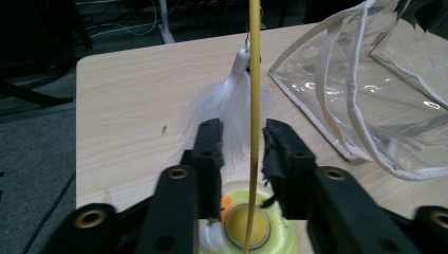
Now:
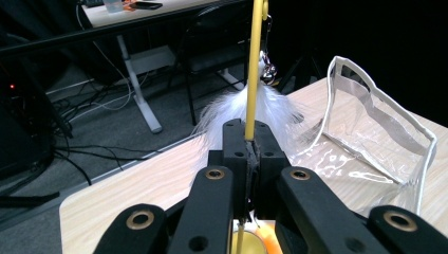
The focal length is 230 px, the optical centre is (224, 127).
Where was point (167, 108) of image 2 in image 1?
hidden
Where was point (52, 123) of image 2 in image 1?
[74, 34]
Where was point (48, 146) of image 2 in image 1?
[67, 53]
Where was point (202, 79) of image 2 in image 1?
[232, 23]
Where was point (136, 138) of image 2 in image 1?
hidden
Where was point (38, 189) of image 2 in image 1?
[53, 92]
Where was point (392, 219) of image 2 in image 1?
on the gripper
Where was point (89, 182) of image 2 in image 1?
hidden
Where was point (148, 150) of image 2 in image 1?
hidden
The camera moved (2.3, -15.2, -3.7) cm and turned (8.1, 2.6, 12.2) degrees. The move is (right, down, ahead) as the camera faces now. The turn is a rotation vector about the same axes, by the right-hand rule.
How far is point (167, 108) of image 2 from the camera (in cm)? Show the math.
Same point in image 1: hidden, so can't triangulate
Depth by eye ≈ 178.3 cm
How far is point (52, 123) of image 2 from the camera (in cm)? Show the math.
Same point in image 1: (74, 34)
Lens distortion: small
With the camera's turn undone = (74, 34) rotated by (-8.1, -2.6, -12.2) degrees = (52, 101)
Shift in y = 101 − 123 = -22 px
Pixels from centre = 101 − 127 = -26 px
Depth = (focal length × move down − pixels from centre × move ahead) / shift = (230 × (-15.2) − (-26) × (-3.7)) / (-22) = (-3496 − 96.2) / (-22) = -3592.2 / (-22) = 163.3 cm
